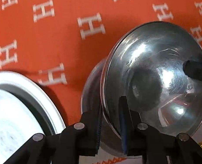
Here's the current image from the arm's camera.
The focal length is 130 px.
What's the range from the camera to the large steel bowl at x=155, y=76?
14.8 centimeters
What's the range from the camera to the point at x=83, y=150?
6.9 centimeters
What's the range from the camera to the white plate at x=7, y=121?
18.0 centimeters
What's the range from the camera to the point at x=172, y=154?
6.5 centimeters
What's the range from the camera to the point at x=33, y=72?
21.2 centimeters
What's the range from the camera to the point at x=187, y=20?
26.1 centimeters
